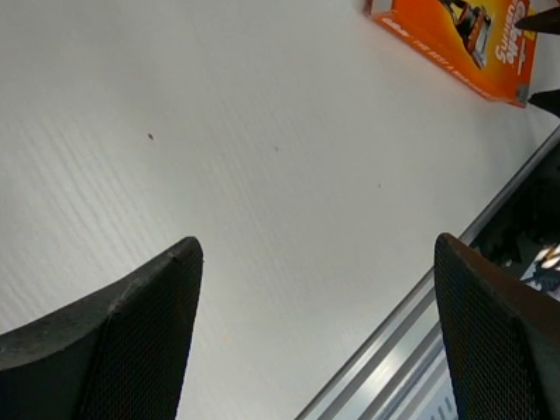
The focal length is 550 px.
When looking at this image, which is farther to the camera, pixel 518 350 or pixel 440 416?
pixel 440 416

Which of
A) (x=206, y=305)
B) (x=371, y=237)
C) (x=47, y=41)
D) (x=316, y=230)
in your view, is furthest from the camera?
(x=371, y=237)

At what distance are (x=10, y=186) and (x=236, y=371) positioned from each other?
0.165m

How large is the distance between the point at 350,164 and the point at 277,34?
0.338ft

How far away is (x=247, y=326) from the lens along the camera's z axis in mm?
339

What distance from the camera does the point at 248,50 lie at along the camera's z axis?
32.5 cm

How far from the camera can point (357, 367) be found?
0.402 m

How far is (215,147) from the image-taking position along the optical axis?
31.7 cm

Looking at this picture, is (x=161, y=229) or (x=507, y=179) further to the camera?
(x=507, y=179)

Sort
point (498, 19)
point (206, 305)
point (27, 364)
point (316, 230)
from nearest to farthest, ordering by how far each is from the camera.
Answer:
point (27, 364), point (206, 305), point (316, 230), point (498, 19)

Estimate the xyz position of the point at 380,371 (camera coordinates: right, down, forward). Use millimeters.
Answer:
(75, 121, 416)

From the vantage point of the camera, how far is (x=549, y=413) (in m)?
0.072

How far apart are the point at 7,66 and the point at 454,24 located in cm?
31.5

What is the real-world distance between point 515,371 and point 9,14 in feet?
0.826

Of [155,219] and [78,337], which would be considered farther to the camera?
[155,219]

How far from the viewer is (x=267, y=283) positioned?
346 mm

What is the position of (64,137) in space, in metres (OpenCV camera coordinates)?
(-0.102, -0.035, 0.266)

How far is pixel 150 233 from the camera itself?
0.973 ft

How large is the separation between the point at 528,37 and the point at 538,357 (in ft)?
1.564

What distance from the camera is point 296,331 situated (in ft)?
1.194

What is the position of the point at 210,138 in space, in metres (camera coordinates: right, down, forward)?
(-0.039, -0.040, 0.314)

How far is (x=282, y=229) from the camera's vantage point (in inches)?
13.82

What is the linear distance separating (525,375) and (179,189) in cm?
24.4
